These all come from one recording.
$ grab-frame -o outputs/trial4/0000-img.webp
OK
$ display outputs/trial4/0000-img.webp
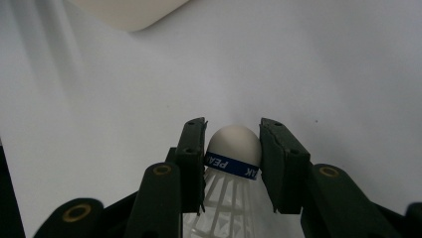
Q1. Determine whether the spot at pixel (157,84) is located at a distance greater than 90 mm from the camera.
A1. Yes

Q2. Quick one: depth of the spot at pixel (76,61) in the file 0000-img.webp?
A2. Approx. 197 mm

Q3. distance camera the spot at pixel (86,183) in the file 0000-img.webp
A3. Approx. 181 mm

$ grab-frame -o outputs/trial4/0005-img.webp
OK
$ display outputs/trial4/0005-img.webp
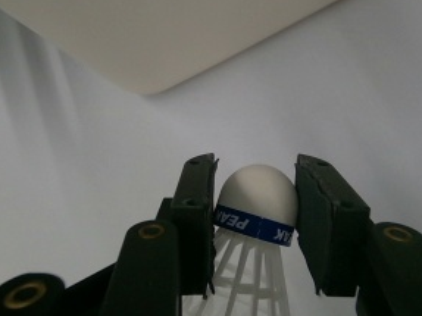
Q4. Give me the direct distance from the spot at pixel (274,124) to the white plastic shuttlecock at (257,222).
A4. Approx. 131 mm

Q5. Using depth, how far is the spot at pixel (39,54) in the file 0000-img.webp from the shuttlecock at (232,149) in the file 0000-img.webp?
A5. Approx. 230 mm

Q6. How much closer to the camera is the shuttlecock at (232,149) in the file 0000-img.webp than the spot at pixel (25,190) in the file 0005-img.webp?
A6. 164 mm

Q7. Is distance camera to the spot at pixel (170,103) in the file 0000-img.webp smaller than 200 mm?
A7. Yes

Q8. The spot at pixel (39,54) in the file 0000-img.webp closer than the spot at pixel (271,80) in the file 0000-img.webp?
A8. No

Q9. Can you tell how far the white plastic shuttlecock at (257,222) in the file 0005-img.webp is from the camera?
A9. Approx. 84 mm

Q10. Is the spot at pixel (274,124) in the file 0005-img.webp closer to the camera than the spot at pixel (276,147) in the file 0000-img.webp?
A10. No

